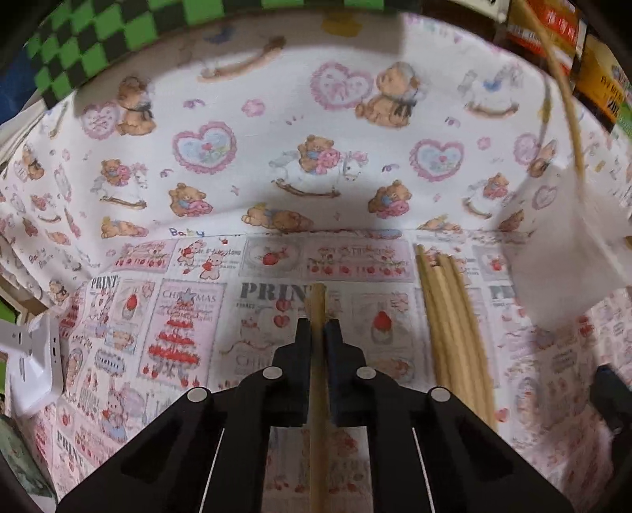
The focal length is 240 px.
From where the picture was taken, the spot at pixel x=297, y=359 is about 87mm away.
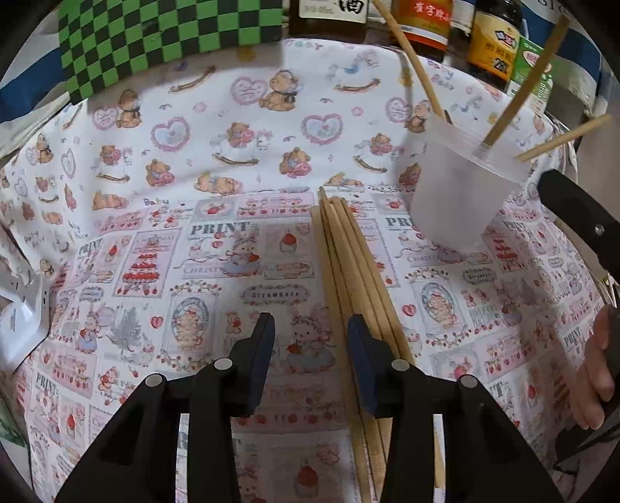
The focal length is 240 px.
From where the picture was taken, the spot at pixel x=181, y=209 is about 210mm away.
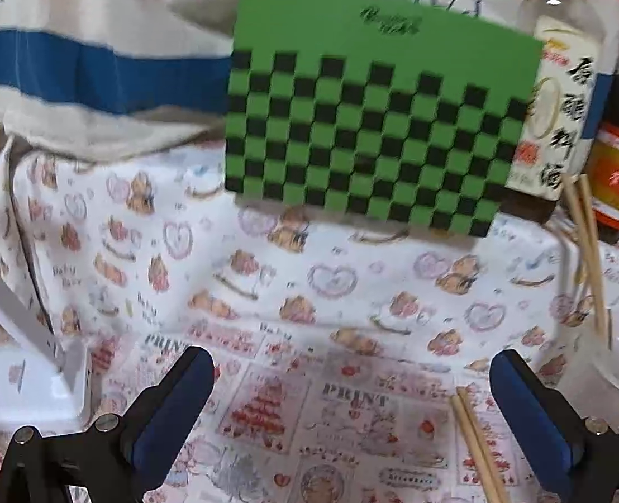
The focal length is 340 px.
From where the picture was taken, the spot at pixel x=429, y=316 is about 265mm away.
